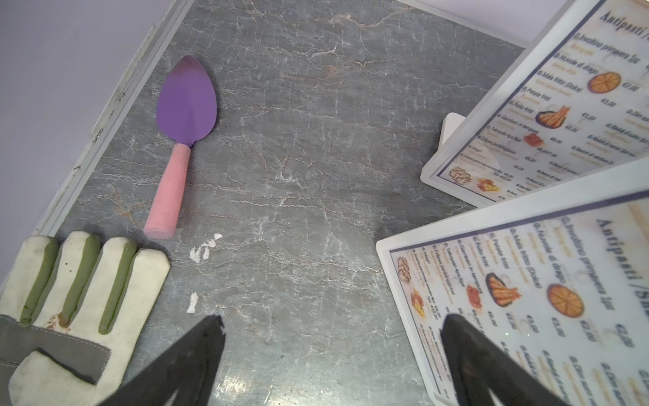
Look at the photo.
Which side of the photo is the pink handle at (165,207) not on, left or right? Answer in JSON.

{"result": "right"}

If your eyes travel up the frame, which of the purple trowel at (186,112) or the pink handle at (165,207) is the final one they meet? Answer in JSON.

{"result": "the purple trowel"}

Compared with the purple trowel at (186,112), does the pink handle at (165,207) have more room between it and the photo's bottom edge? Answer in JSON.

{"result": "no"}

